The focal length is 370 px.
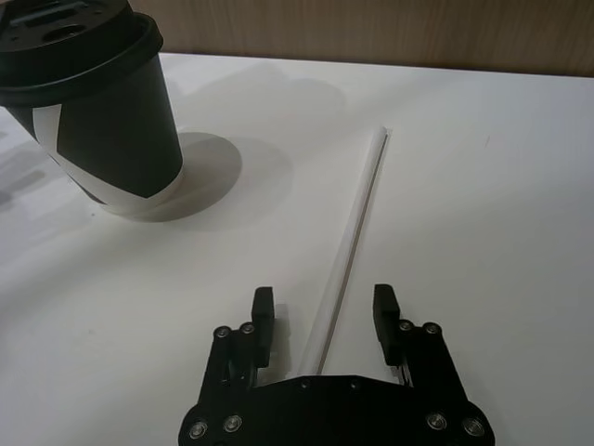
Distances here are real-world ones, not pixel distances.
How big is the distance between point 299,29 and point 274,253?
0.238 meters

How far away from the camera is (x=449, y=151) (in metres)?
0.255

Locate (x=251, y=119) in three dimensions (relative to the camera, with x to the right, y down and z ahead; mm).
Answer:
(-39, -84, 296)

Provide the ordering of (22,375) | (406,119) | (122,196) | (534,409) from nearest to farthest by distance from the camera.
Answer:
(534,409) → (22,375) → (122,196) → (406,119)

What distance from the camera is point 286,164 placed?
0.256 m

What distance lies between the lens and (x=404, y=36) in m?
0.319

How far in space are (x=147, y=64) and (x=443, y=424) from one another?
7.44 inches

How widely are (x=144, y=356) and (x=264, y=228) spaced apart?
9.3cm

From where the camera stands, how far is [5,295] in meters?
0.203

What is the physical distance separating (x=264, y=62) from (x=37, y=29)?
221mm

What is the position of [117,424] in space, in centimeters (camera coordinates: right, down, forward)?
(-7.8, 8.6, 15.5)

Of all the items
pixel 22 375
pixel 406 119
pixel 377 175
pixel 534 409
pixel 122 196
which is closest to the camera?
pixel 534 409

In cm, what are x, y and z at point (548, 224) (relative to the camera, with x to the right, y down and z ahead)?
(14.4, 0.1, 20.9)

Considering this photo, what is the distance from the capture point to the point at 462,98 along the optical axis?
29.4 centimetres

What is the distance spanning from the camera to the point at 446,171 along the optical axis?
0.243 meters

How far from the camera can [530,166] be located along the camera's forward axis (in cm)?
24.0

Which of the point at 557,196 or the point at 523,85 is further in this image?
the point at 523,85

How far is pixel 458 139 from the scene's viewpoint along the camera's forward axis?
262 millimetres

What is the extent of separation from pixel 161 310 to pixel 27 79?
0.398ft

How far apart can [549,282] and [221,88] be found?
11.50 inches

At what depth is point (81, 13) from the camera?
0.177m

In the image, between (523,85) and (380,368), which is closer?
(380,368)

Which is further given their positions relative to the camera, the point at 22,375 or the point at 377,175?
the point at 377,175
